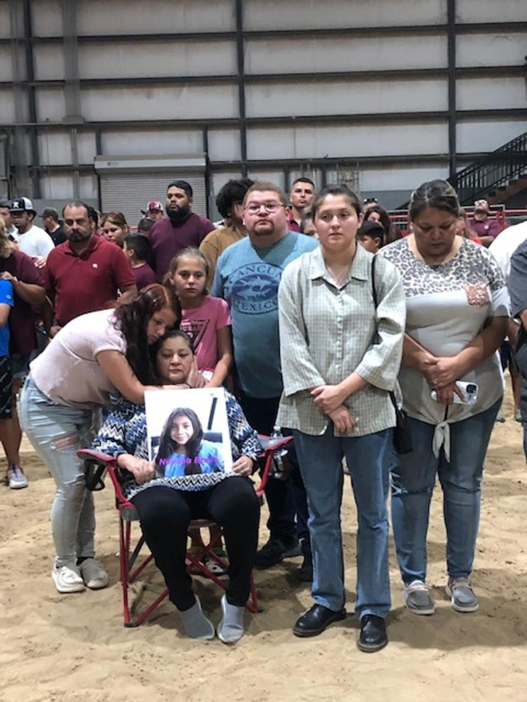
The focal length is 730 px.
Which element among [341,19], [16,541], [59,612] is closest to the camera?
[59,612]

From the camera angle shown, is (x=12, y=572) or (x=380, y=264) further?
(x=12, y=572)

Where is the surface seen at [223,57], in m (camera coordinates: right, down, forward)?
(-0.78, -5.73, 14.33)

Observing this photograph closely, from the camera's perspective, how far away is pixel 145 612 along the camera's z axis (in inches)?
109

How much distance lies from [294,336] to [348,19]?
44.2 ft

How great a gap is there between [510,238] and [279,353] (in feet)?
3.19

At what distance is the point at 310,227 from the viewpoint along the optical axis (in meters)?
4.11

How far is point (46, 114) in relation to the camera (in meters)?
14.5

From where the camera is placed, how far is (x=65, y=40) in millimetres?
14039

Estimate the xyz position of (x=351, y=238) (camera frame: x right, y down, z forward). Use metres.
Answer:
(0.29, -0.37, 2.41)

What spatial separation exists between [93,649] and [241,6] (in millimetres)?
13894

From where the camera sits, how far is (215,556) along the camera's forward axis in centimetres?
300

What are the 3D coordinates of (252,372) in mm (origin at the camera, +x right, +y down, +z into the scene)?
(-43, 85, 2969)

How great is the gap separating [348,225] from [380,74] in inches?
511

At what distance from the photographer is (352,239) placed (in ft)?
7.94

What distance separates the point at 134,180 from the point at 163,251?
33.0 ft

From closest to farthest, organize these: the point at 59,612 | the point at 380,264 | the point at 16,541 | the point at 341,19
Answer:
the point at 380,264
the point at 59,612
the point at 16,541
the point at 341,19

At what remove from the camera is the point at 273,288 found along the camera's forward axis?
287cm

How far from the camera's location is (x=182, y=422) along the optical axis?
2648mm

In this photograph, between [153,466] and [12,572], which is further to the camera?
[12,572]

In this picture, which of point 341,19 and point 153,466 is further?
point 341,19

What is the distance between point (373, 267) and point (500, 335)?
0.52 metres

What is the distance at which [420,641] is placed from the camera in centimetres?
252
